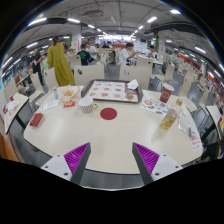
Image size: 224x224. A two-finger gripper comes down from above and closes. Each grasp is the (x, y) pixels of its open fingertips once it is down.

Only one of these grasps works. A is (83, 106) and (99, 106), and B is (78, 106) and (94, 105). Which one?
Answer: B

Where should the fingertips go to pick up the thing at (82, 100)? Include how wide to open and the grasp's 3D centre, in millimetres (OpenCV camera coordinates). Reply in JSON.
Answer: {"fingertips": [[78, 107], [94, 103]], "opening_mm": 90, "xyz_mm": [-143, -33, 468]}

